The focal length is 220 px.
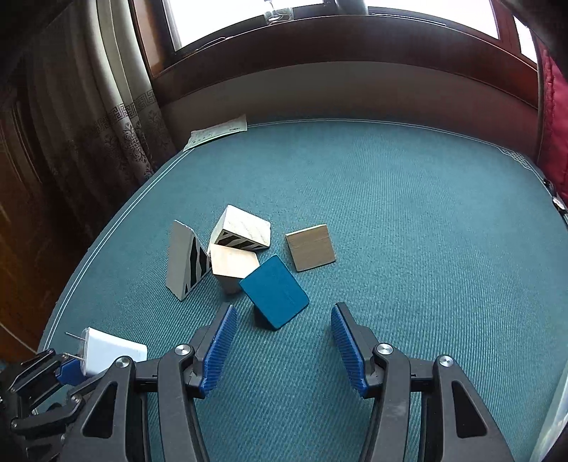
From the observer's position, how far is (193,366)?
0.069 m

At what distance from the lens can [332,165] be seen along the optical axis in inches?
9.56

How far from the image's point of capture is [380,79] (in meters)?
0.310

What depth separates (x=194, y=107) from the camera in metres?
0.485

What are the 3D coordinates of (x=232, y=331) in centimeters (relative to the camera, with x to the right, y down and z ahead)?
(-2.9, 4.5, 11.2)

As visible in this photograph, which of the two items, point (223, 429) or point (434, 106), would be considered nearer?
point (223, 429)

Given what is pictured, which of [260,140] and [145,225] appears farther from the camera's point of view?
[260,140]

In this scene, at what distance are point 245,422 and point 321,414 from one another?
0.143 feet

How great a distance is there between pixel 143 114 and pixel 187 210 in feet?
1.787

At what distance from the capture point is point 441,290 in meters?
0.121

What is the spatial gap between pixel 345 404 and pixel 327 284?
0.079m

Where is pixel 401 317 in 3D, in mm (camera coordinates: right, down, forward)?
(73, 42, 118)

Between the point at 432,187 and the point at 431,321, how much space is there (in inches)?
5.92

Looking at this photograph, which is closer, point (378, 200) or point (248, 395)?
point (248, 395)

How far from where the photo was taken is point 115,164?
531mm

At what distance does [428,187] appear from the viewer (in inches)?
7.50

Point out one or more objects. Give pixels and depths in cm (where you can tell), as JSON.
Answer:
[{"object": "paper sheet", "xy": [218, 135], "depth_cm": 39.7}, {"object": "teal cloth", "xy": [426, 231], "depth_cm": 15.6}, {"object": "curtain", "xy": [107, 124]}, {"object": "blue wedge block", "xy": [275, 293], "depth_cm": 13.2}]

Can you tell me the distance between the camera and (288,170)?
253 mm
